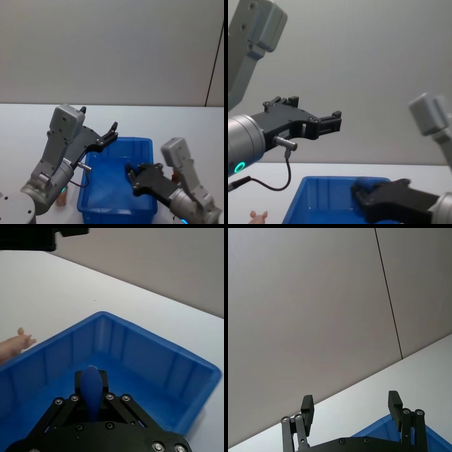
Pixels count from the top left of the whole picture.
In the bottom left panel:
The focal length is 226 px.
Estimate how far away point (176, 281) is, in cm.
51.2
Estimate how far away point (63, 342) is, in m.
0.29
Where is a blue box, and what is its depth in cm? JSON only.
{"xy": [161, 347], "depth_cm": 28.3}
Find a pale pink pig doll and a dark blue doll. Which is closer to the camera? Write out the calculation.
Pale pink pig doll: pixel (1, 351), depth ≈ 30.3 cm
Dark blue doll: pixel (91, 387), depth ≈ 14.8 cm
Comparison: 14.8 < 30.3
Answer: dark blue doll
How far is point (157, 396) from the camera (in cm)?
29.8
